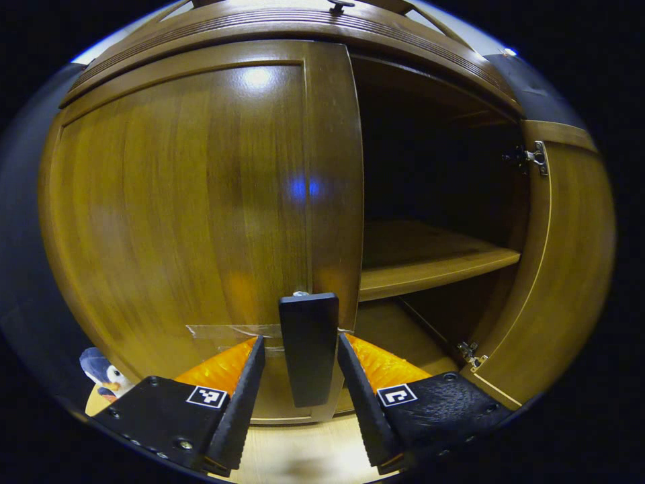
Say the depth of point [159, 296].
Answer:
11.2 cm
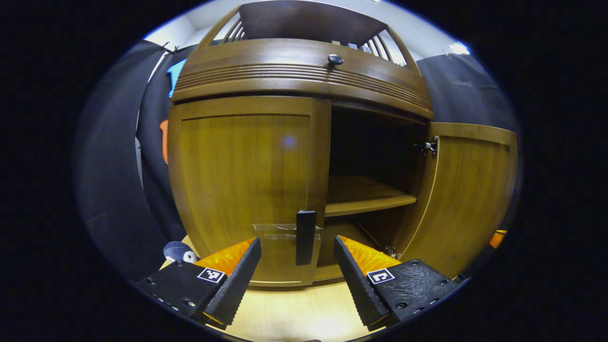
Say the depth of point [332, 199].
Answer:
29.3 cm
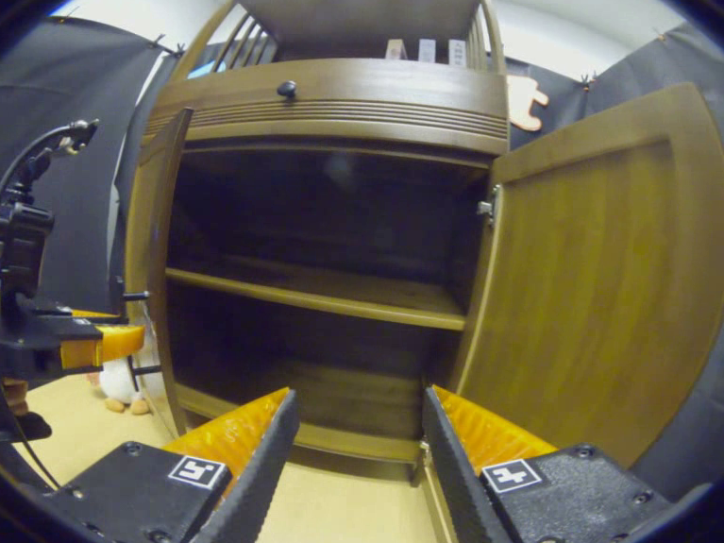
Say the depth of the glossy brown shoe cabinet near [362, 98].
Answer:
29.6 cm
